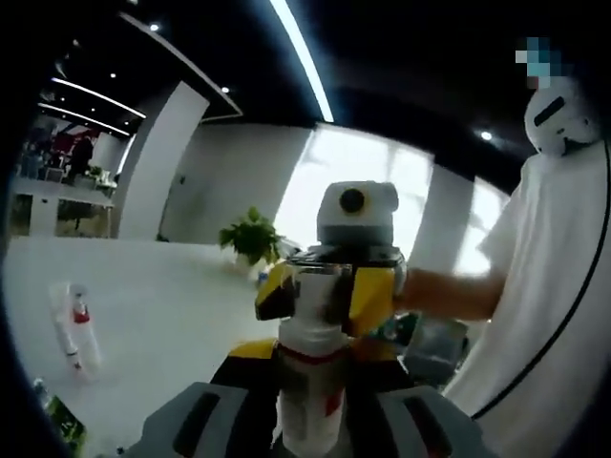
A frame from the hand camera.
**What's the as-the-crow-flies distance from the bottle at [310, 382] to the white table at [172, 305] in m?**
0.6 metres

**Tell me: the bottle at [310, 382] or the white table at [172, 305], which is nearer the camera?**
The bottle

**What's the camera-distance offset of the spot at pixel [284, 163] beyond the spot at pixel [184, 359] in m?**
2.2 metres

